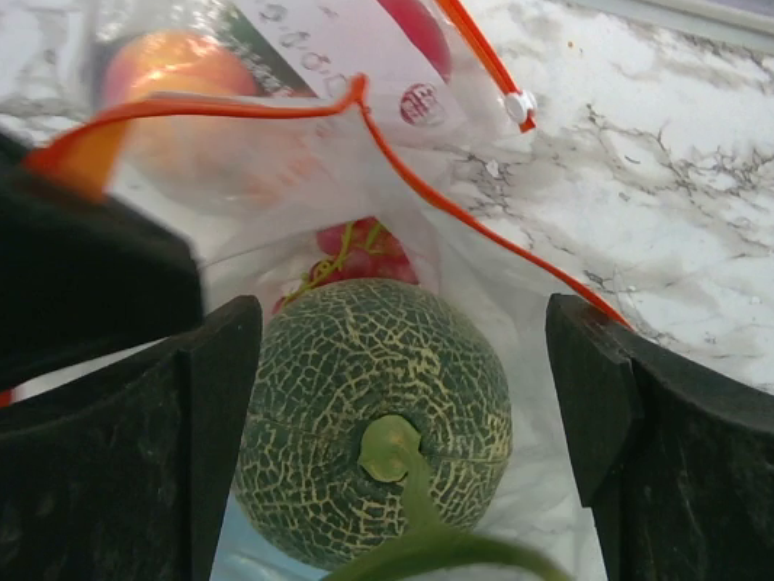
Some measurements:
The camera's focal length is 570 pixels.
is the gripper right of the green netted melon at 350,378
A. No
B. Yes
B. Yes
